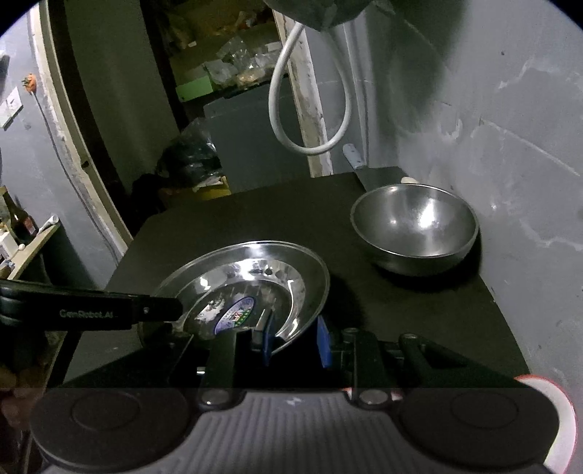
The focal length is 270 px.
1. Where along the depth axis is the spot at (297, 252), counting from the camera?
20.9 cm
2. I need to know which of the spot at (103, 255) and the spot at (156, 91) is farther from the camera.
the spot at (156, 91)
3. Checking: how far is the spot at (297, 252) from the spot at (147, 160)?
179.8 cm
